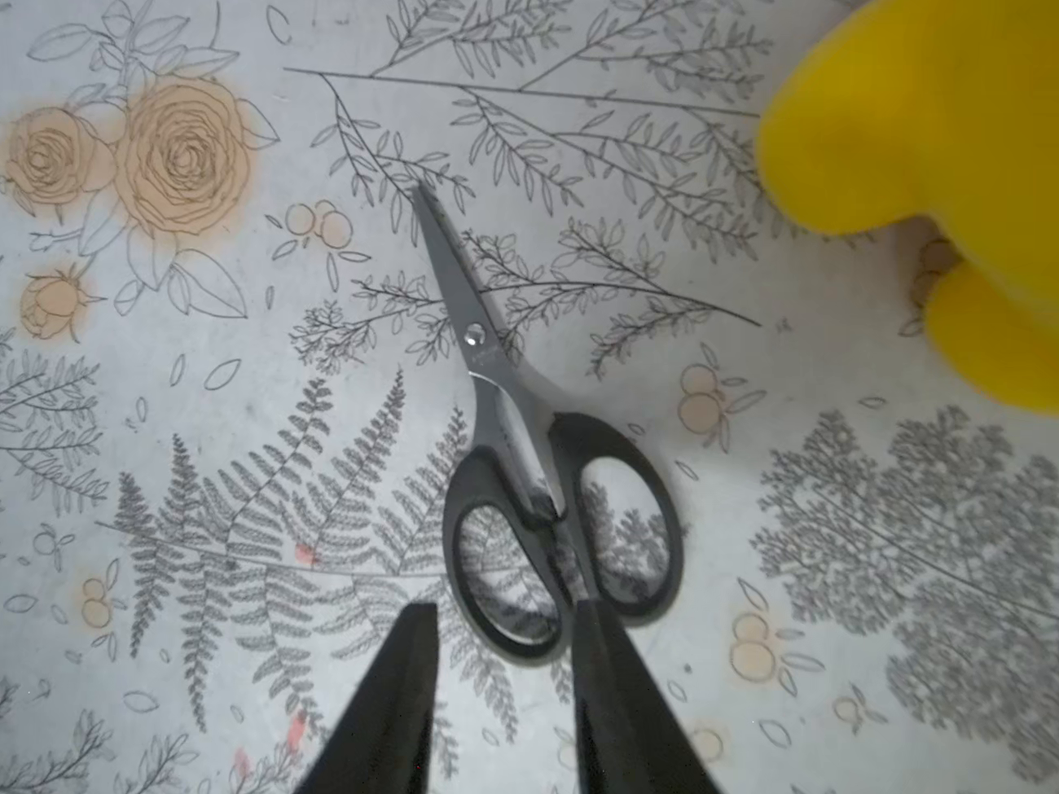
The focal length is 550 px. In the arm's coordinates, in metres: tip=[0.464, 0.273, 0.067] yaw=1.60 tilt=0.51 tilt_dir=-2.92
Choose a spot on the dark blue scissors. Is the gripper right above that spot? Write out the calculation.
Dark blue scissors: pixel (498, 484)
Going straight down, the gripper lands at: (524, 543)
Error right in the image ≈ -0.007 m
Error up in the image ≈ 0.013 m
Image right, in the arm's axes = (cos(yaw), sin(yaw)) = (cos(1.60), sin(1.60)) = (-0.029, 1.000)
Image up, in the arm's axes = (-sin(yaw), cos(yaw)) = (-1.000, -0.029)
Move = error right × image right + error up × image up = -0.007 × (-0.029, 1.000) + 0.013 × (-1.000, -0.029) = (-0.013, -0.007) m
Goal = tip + move = (0.464, 0.273) + (-0.013, -0.007) = (0.451, 0.266) m
Distance to move = √((-0.013)² + (-0.007)²) = 0.015 m
Lined up (within 0.02 m)? 0.015 < 0.02, so yes
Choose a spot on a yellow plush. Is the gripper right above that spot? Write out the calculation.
Yellow plush: pixel (1052, 97)
Going straight down, the gripper lands at: (524, 543)
Error right in the image ≈ 0.074 m
Error up in the image ≈ 0.078 m
Image right, in the arm's axes = (cos(yaw), sin(yaw)) = (cos(1.60), sin(1.60)) = (-0.029, 1.000)
Image up, in the arm's axes = (-sin(yaw), cos(yaw)) = (-1.000, -0.029)
Move = error right × image right + error up × image up = 0.074 × (-0.029, 1.000) + 0.078 × (-1.000, -0.029) = (-0.080, 0.072) m
Goal = tip + move = (0.464, 0.273) + (-0.080, 0.072) = (0.384, 0.345) m
Distance to move = √((-0.080)² + 0.072²) = 0.108 m
Lined up (within 0.02 m)? 0.108 ≥ 0.02, so no
